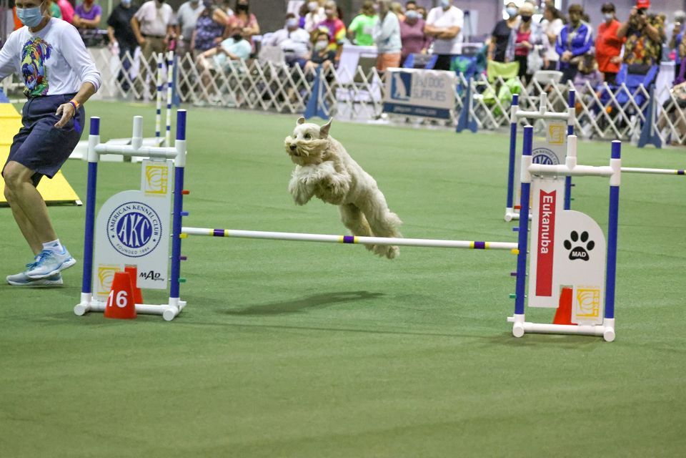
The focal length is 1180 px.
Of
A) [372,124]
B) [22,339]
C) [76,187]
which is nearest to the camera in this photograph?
[22,339]

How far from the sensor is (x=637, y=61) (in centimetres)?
1888

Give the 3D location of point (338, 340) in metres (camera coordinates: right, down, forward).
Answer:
(-0.02, 0.55, 5.86)

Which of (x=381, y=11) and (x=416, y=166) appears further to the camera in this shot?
(x=381, y=11)

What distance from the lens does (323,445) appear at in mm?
4102

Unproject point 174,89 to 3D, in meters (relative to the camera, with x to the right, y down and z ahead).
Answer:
(-3.36, -2.77, 23.58)

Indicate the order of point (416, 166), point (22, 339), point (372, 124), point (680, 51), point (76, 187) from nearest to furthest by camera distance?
point (22, 339) → point (76, 187) → point (416, 166) → point (680, 51) → point (372, 124)

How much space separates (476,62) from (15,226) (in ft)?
45.0

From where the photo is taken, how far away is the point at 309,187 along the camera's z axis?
262 inches

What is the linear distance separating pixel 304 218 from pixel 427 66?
12.1m

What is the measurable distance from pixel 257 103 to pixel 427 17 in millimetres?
4052

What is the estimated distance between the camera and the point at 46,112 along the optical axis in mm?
6832

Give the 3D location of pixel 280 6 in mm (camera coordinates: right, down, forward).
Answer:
(-1564, -5568, 29641)

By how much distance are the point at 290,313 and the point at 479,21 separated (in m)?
30.3

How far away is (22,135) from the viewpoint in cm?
697

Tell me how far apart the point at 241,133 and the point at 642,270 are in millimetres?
11551

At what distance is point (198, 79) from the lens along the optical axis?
24703 mm

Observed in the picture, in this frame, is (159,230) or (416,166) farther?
(416,166)

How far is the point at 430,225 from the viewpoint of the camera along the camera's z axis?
10.2 m

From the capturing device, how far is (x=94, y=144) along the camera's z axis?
6312 mm

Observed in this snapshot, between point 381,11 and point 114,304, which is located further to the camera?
point 381,11

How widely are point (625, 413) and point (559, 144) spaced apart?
5.66 metres

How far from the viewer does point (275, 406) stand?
4.57 m
